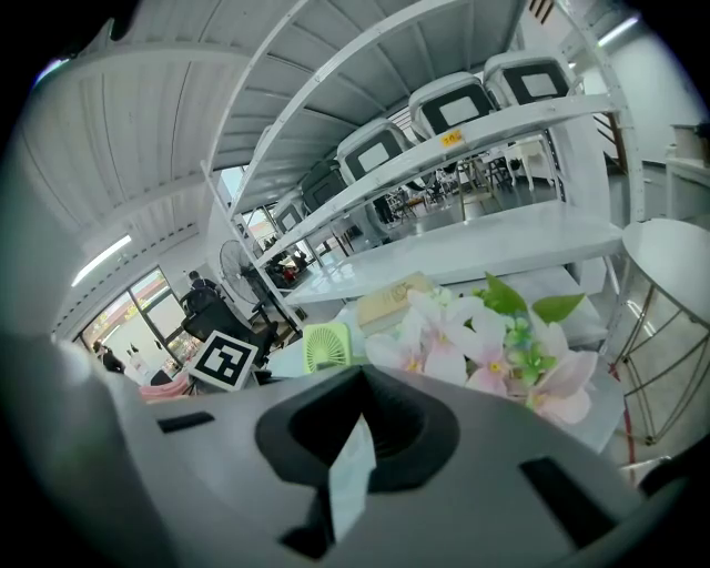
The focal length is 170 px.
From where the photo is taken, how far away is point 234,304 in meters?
3.014

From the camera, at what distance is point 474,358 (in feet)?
0.268

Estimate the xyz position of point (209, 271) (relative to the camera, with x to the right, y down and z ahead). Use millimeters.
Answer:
(-3212, -209, 2789)

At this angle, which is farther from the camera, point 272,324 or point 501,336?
point 272,324

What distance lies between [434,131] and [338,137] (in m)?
0.694

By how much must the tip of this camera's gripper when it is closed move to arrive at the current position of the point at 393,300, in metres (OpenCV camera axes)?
(0.090, -0.003, 0.332)

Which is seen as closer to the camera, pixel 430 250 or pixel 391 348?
pixel 391 348

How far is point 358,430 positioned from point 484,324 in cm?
25.6

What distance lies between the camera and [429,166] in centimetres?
81.6

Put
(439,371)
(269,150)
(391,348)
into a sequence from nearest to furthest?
(439,371) < (391,348) < (269,150)

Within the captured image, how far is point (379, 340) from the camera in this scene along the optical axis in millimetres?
112

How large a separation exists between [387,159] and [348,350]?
711 millimetres

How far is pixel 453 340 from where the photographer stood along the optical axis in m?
0.089

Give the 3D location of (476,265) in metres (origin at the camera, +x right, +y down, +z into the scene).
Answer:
(0.371, -0.050, 0.482)

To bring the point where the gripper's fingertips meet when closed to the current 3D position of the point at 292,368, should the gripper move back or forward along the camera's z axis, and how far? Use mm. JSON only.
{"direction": "forward", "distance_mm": 341}

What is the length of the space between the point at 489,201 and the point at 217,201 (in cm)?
281.6

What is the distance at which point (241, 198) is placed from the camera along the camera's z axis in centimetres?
84.1

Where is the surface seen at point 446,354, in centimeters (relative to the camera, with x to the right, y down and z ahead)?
(4.9, 4.3, 8.7)

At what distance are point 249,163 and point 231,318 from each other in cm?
133.4

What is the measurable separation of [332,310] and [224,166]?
6.085 feet

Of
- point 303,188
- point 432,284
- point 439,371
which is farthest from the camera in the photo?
point 303,188

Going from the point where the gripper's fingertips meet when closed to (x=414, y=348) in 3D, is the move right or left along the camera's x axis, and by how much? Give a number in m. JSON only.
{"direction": "right", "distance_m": 0.042}

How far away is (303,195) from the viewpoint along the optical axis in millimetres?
867

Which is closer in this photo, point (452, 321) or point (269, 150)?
point (452, 321)

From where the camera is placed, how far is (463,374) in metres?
0.077

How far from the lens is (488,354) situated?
0.082 meters

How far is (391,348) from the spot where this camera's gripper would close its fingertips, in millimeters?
28
